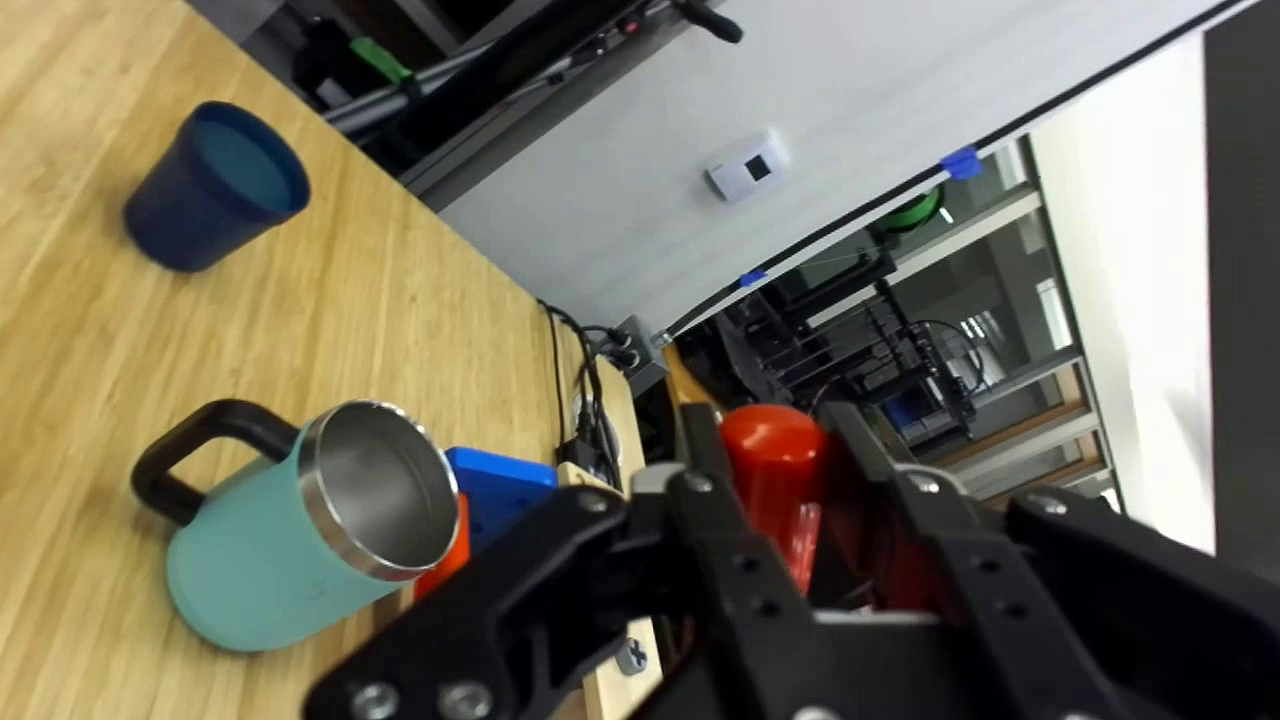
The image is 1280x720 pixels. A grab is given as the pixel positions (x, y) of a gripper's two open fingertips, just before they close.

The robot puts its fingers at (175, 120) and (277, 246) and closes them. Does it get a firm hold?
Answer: Yes

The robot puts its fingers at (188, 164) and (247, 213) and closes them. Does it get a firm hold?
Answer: No

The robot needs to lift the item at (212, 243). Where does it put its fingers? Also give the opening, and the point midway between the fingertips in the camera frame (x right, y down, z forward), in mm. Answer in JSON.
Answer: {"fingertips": [[149, 126], [281, 245]], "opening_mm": 90, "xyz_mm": [-246, -102, 430]}

